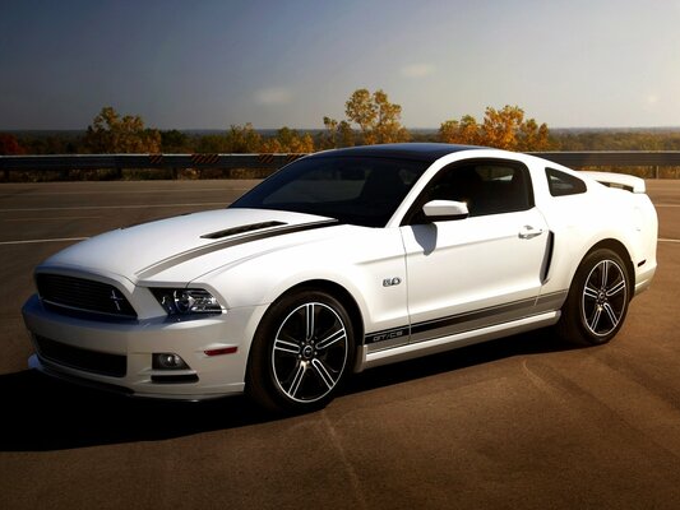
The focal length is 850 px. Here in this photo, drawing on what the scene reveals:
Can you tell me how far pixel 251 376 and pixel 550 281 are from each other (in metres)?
2.57

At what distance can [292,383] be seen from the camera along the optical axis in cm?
503

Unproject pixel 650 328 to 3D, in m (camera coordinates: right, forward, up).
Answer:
(2.64, 7.27, -0.62)

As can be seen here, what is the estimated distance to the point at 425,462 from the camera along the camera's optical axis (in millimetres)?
4364

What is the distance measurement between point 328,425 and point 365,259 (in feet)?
3.36

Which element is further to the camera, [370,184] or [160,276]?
[370,184]

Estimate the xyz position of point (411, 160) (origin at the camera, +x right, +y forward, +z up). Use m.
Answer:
(0.51, 6.11, 0.68)

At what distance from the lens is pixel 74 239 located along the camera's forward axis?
13.7m

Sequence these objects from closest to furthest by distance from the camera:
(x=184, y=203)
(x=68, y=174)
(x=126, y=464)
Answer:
(x=126, y=464), (x=184, y=203), (x=68, y=174)

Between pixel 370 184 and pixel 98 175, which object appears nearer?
pixel 370 184

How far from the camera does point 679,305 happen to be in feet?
26.7

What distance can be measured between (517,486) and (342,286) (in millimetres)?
1628

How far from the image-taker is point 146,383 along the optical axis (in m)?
4.73

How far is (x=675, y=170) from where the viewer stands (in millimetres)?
37917

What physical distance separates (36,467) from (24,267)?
714cm

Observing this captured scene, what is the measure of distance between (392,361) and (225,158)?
28.4 meters

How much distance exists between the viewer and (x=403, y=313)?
215 inches

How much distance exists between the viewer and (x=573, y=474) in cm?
419

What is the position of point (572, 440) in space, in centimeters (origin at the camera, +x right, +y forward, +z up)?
(127, 466, -101)

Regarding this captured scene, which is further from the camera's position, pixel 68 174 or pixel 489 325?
pixel 68 174

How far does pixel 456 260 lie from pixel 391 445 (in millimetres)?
1560

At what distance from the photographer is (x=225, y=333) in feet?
15.4

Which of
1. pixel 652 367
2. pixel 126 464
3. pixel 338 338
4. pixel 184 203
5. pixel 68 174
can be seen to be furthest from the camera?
pixel 68 174
